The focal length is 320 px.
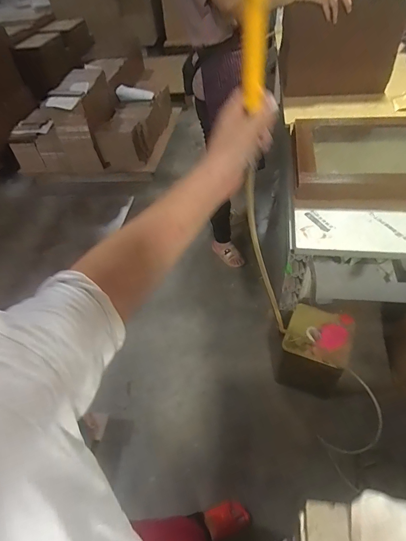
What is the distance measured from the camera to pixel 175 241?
0.387 m

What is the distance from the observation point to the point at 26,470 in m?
0.169

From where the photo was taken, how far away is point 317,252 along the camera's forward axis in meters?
0.751

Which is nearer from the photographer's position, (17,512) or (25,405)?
(17,512)

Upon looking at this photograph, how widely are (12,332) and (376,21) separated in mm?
1370

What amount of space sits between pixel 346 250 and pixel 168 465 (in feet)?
3.508

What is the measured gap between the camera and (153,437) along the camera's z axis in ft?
4.321

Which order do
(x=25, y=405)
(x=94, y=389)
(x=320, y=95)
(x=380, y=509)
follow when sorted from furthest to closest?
(x=320, y=95)
(x=380, y=509)
(x=94, y=389)
(x=25, y=405)

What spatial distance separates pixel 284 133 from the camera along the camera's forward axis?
5.766 feet

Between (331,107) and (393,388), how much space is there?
1.179 m

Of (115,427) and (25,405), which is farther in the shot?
(115,427)

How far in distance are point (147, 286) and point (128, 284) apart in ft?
0.086

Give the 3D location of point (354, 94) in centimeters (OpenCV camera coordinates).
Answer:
(55.1, -61.6, 126.1)

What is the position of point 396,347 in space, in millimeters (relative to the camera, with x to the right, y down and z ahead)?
(881, 368, 1436)

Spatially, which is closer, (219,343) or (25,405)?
(25,405)

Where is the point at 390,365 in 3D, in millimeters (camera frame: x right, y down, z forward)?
(871, 460, 1457)

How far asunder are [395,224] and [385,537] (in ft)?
2.118

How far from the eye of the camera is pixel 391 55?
117.3cm

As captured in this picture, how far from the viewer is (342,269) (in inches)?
47.08

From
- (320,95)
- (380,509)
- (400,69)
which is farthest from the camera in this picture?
(400,69)

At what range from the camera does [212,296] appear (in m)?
1.822

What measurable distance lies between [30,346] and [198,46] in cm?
140.6

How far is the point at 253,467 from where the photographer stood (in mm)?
1153
